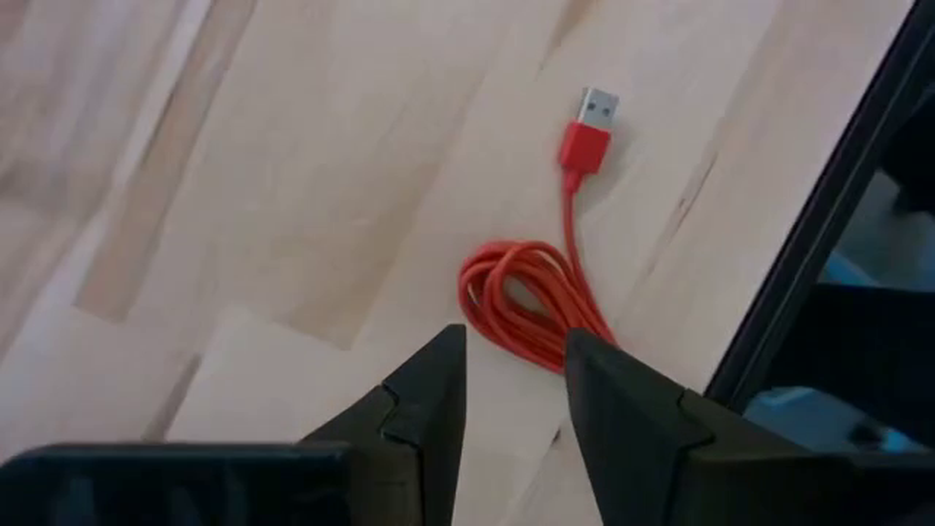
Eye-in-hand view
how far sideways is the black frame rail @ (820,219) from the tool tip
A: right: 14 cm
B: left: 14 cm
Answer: A
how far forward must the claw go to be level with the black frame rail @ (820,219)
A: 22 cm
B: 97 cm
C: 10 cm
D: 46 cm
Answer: C
